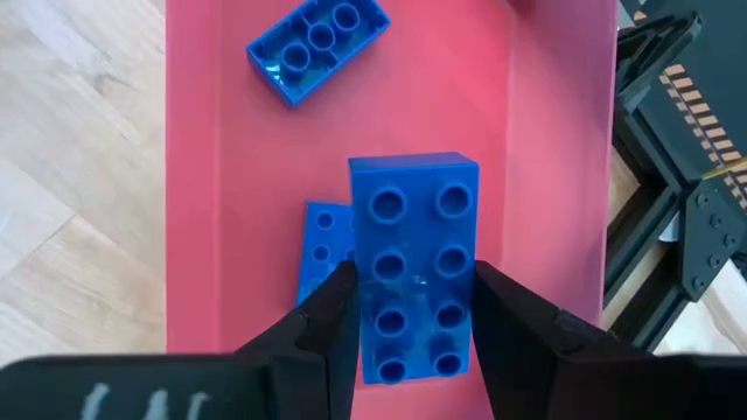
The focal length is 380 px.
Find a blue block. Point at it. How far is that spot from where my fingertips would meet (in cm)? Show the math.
Where the fingertips would meet: at (411, 275), depth ≈ 10.9 cm
Blue block: at (411, 263), depth ≈ 9.6 cm
Forward = object depth - fingertip depth = 9.6 - 10.9 = -1.3 cm
Right of the fingertips ≈ -0.1 cm
Down from the fingertips ≈ -0.5 cm
Straight-line distance = √(forward² + right² + down²) = √((-1.3)² + (-0.1)² + (-0.5)²) = 1.4 cm
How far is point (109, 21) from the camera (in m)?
0.171
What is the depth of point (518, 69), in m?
0.220
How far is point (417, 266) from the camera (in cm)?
9.6
